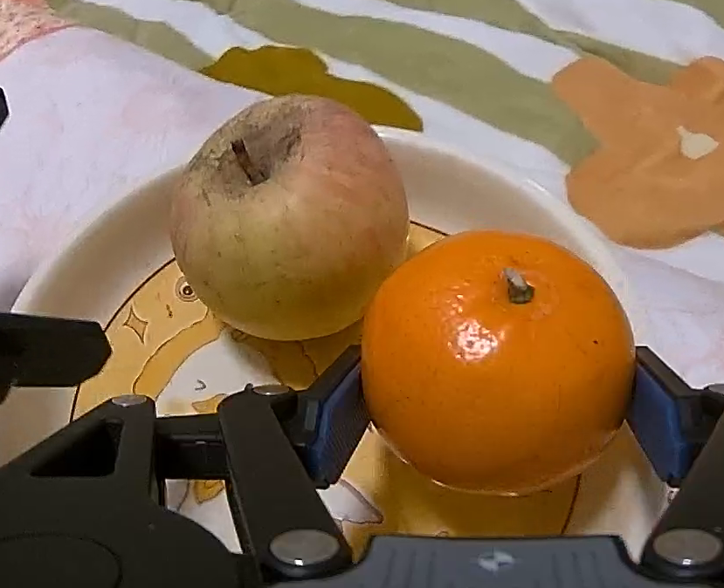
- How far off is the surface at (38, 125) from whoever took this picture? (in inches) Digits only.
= 12
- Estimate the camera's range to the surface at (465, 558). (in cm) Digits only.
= 6
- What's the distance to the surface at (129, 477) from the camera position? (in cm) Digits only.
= 8
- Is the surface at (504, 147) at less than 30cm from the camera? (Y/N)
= N
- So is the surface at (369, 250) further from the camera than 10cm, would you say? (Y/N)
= Y
